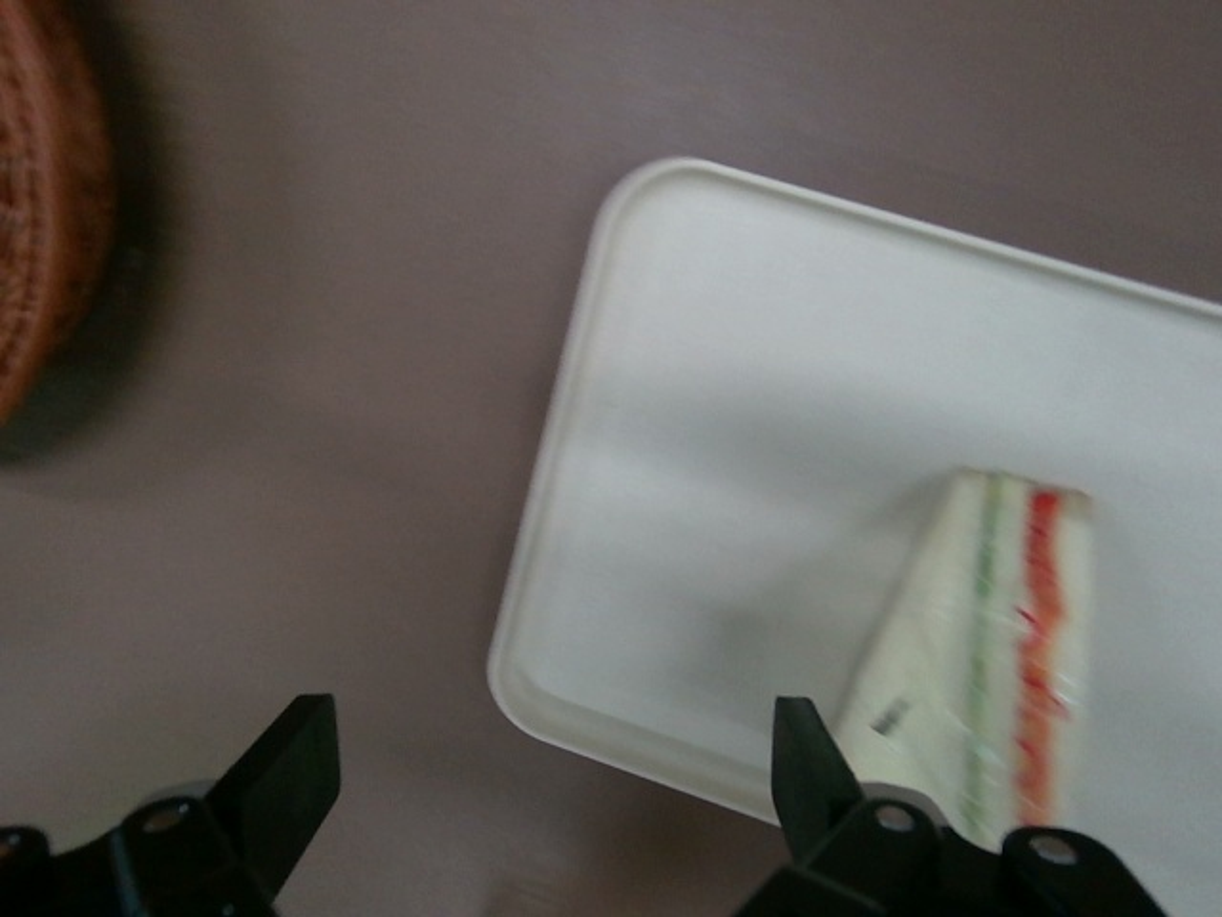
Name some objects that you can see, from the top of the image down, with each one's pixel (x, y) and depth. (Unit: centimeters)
- brown wicker basket: [58, 191], 27.5 cm
- white plastic tray: [766, 390], 30.0 cm

